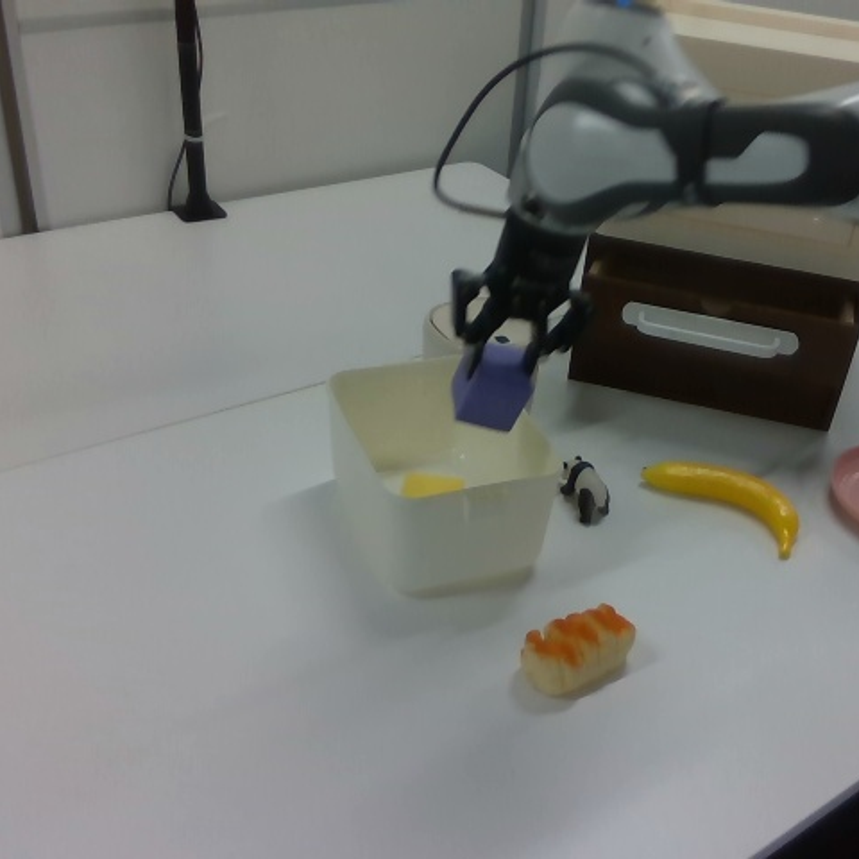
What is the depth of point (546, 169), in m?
0.776
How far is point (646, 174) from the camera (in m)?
0.736
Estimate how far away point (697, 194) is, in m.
0.720
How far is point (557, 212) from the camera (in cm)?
79.9
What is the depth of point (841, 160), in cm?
66.0
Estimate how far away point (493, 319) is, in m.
0.996
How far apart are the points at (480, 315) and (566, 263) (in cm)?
10.8
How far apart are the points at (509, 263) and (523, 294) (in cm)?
4.3
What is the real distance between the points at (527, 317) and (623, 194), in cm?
26.9
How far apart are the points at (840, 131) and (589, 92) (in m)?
0.186
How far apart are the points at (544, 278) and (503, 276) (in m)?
0.042
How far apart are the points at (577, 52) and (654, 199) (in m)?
0.178
